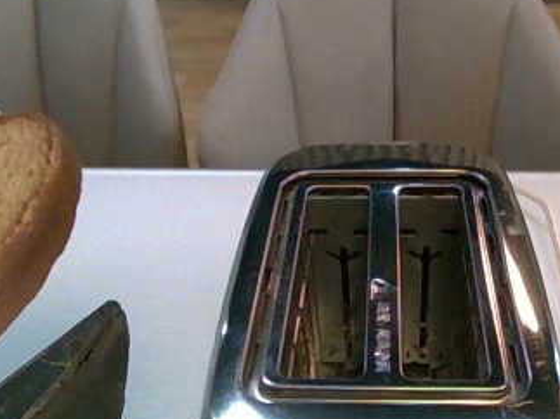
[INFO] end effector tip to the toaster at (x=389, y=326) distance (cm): 21
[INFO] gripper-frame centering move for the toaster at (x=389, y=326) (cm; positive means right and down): (1, 14)
